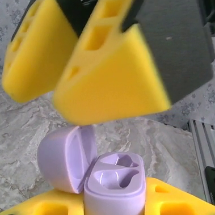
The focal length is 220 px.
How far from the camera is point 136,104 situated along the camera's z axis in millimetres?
73

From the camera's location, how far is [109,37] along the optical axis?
65 mm

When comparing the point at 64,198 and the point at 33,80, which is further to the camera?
the point at 33,80

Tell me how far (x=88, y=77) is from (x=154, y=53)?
0.020m

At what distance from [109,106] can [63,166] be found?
23mm

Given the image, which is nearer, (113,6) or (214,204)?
(113,6)

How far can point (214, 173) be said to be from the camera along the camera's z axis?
0.498m

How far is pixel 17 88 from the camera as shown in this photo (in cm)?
10.7

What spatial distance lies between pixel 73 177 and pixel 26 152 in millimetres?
412

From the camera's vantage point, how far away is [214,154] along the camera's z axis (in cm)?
57.8

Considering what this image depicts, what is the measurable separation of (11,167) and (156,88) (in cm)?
40.1

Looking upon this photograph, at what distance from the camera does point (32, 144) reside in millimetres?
464

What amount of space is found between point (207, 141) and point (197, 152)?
0.268 ft

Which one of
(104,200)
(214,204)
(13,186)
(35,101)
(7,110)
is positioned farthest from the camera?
(35,101)

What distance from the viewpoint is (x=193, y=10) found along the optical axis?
0.230 ft

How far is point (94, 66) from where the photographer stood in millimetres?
64

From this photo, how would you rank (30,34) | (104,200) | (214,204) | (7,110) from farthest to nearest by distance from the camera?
1. (7,110)
2. (214,204)
3. (30,34)
4. (104,200)

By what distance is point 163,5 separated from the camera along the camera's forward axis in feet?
0.207

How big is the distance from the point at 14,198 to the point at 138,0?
0.376 metres

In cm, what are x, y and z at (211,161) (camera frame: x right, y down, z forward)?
(25.9, 13.4, 55.1)

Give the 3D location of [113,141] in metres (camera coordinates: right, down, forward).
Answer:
(0.015, 0.080, 0.535)

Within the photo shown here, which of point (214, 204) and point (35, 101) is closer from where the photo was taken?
point (214, 204)

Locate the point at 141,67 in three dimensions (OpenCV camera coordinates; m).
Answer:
(0.010, -0.011, 0.064)
